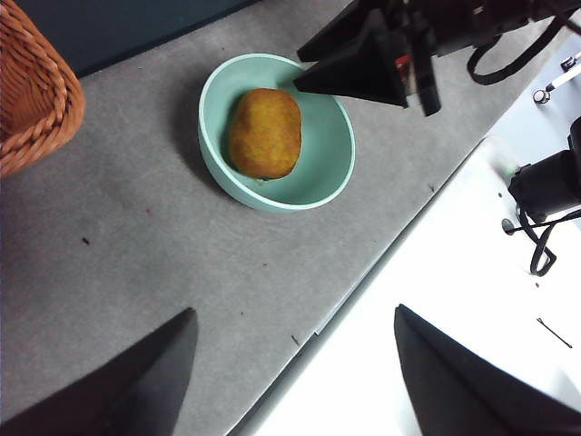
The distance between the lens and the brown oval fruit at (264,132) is 11.7 inches.
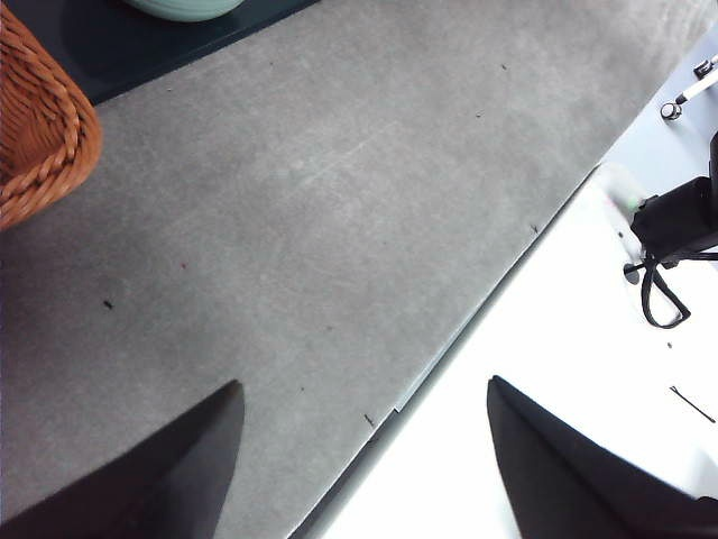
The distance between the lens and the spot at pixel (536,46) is 20.0 inches.
